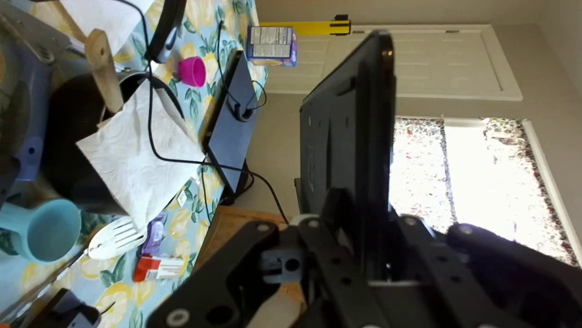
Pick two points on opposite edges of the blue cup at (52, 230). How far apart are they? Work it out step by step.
Real size ≈ 7.2 cm
Endpoints: (11, 233), (80, 229)
Apparent size = √((80 − 11)² + (233 − 229)²) = 69 px
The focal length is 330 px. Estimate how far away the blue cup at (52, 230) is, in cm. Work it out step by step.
Distance from the camera = focal length × real size ÷ apparent size = 330 × 7.2 ÷ 69 = 34.4 cm
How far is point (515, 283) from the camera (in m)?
0.101
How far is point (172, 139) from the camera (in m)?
0.465
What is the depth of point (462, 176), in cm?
184.7
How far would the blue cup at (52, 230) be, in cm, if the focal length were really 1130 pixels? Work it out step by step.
Distance from the camera = focal length × real size ÷ apparent size = 1130 × 7.2 ÷ 69 = 117.9 cm
